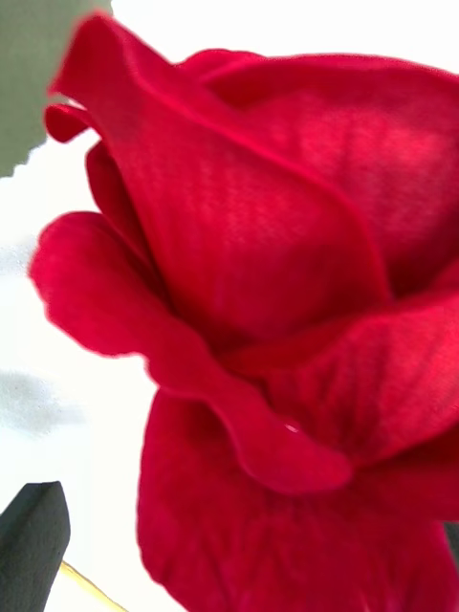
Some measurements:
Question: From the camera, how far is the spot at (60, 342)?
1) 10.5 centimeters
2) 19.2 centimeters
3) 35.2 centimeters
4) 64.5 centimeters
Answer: 1) 10.5 centimeters

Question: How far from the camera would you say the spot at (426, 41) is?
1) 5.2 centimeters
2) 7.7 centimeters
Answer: 2) 7.7 centimeters

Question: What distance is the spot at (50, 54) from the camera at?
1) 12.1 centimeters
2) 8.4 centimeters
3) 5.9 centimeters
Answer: 2) 8.4 centimeters

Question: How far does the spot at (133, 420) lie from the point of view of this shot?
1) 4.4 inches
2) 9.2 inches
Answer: 1) 4.4 inches

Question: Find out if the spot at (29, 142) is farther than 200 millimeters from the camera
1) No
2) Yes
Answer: 1) No

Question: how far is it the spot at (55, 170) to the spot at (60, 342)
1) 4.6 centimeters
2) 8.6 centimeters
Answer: 1) 4.6 centimeters

